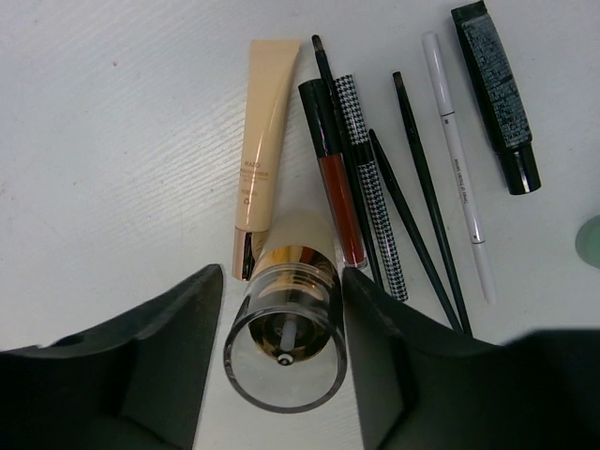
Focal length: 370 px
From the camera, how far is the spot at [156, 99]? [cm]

19.3

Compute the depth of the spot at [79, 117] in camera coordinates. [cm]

19.7

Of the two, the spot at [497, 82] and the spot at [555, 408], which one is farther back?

spot at [497, 82]

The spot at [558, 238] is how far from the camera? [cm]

20.6

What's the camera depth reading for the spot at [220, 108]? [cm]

19.3

